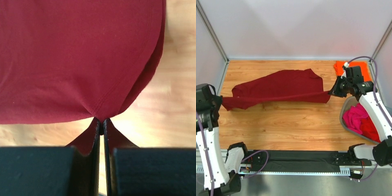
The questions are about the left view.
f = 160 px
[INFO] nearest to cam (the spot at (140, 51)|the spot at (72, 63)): spot at (140, 51)
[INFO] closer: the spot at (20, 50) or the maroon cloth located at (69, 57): maroon cloth located at (69, 57)
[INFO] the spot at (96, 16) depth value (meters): 0.295
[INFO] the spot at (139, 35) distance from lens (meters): 0.267
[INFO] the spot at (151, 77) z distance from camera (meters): 0.285
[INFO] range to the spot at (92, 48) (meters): 0.308
